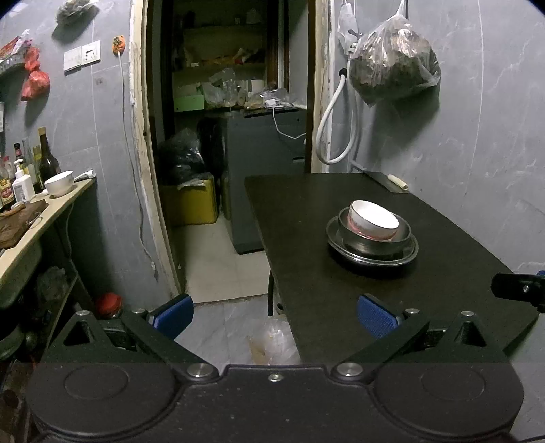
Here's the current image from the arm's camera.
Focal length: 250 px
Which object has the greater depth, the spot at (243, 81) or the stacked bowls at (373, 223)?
The spot at (243, 81).
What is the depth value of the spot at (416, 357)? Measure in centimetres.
6 cm.
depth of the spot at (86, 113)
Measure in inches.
27 in.
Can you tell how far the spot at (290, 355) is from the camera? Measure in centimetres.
66 cm.
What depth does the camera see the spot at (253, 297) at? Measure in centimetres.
136 cm.
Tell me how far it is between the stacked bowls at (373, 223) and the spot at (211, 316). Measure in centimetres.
108 cm.
